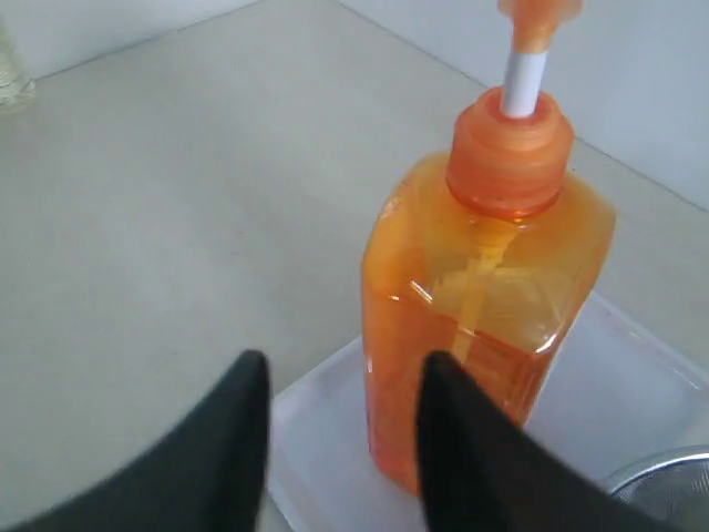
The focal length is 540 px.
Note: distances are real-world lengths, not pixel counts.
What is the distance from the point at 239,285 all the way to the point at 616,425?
287mm

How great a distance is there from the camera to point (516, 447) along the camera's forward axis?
0.080 metres

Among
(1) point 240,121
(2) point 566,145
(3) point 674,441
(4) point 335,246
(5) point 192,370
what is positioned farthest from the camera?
(1) point 240,121

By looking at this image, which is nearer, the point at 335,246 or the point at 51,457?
the point at 51,457

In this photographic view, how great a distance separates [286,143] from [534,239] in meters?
0.433

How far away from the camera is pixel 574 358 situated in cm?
38.2

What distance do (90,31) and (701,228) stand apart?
0.716m

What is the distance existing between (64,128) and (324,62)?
0.309 meters

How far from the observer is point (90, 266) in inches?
18.25

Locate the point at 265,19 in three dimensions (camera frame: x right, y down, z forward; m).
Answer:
(-0.124, -0.315, 0.777)

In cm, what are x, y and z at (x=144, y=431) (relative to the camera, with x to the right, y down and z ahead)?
(-13.7, 12.4, 36.1)

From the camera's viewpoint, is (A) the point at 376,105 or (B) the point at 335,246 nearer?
(B) the point at 335,246

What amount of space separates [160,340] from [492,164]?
322 mm

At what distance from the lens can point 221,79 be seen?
2.197 ft

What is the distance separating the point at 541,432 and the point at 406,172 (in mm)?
272

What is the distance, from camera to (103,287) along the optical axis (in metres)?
0.448

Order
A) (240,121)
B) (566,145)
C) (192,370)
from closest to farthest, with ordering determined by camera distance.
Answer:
(566,145) → (192,370) → (240,121)

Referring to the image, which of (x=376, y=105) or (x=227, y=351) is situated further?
(x=376, y=105)

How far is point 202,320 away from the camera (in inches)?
16.54

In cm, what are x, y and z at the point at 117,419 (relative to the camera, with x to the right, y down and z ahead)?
(-15.7, 11.8, 36.8)

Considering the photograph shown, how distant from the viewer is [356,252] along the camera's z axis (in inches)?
18.23

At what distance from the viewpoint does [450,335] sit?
185mm

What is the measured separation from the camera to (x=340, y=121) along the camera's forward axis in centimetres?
59.7
